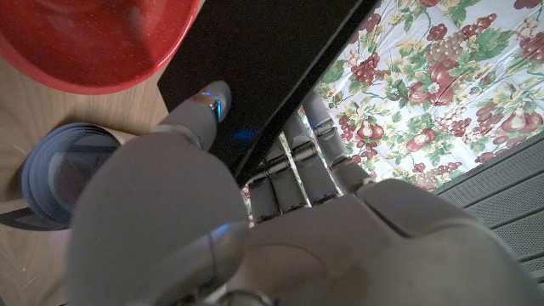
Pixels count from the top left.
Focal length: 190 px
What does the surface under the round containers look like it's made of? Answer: It looks like light-coloured wood.
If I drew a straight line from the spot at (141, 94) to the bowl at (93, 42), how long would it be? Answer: approximately 138 mm
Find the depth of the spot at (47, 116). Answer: approximately 208 mm
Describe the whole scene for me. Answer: A grey robotic hand is reaching over a wooden surface, with its thumb and fingers around a flat black object. A red bowl and a blue-grey round container sit on the left. On the right there's white fabric printed with fruit and leaves, next to a grey ridged surface.
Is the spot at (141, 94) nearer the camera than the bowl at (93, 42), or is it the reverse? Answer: the bowl at (93, 42)
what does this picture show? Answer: A robot hand at a flat black object on a wooden surface, with a red bowl nearby and fruit-patterned fabric to the side.
